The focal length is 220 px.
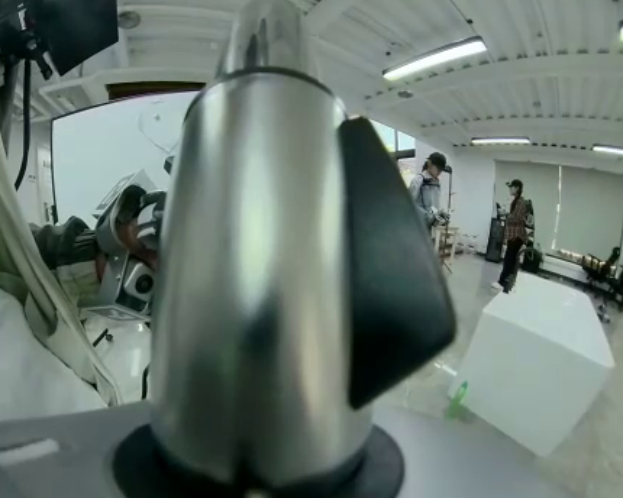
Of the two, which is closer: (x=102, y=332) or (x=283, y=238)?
(x=283, y=238)

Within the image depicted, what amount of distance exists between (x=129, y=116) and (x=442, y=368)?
2.43 metres

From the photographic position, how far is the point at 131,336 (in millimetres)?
1278

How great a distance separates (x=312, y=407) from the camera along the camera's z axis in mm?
44

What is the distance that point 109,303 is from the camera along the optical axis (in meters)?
0.13

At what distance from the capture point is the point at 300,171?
5.8cm

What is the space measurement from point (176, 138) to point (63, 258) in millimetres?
1107

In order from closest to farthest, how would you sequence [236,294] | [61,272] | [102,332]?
[236,294], [61,272], [102,332]

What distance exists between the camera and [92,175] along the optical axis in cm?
77.8

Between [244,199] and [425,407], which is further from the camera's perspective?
[425,407]

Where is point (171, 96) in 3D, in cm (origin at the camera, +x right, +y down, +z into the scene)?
(-69.3, -84.8, 89.5)

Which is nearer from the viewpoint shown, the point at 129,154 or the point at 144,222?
the point at 144,222

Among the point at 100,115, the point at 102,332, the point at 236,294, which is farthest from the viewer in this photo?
the point at 102,332

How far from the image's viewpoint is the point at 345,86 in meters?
3.06

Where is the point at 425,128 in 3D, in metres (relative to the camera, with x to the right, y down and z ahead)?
(2.651, -2.733, 4.617)

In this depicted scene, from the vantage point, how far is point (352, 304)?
0.187ft

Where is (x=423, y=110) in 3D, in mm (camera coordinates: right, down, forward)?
(2160, -2554, 3692)

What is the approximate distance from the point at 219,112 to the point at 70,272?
222 mm

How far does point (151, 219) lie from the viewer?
0.496ft

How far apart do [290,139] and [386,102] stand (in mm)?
4233

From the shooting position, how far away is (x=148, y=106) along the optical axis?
85.5cm

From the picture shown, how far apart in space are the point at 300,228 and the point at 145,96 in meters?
1.42

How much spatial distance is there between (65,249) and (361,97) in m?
4.36
